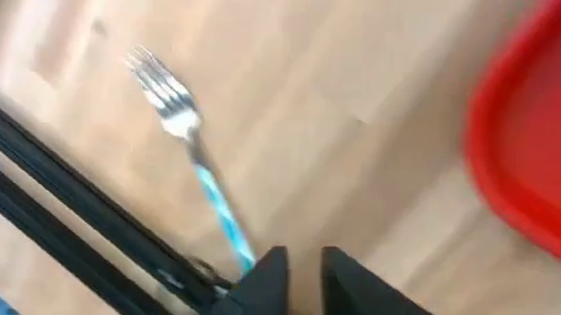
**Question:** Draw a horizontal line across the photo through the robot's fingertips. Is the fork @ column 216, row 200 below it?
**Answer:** no

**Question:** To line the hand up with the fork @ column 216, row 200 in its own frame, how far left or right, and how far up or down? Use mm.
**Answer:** left 54 millimetres, down 51 millimetres

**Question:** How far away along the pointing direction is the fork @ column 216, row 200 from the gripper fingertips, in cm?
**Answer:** around 19.1 centimetres

